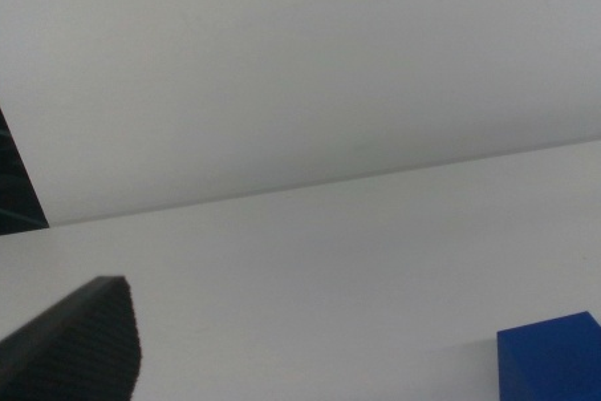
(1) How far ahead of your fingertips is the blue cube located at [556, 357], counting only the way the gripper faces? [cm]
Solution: Around 12.4 centimetres forward.
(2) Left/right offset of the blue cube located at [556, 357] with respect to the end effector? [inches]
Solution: 3.6 inches to the right, approximately.
